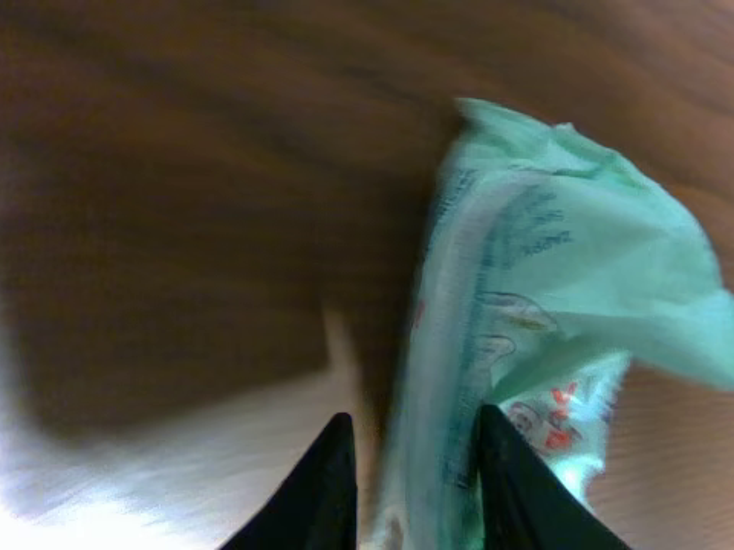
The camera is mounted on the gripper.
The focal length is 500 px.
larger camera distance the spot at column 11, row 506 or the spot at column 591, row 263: the spot at column 591, row 263
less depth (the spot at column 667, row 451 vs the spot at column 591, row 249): the spot at column 591, row 249
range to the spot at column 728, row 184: 18.0 centimetres
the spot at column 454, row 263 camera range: 10.1 centimetres
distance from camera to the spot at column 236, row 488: 11.2 centimetres
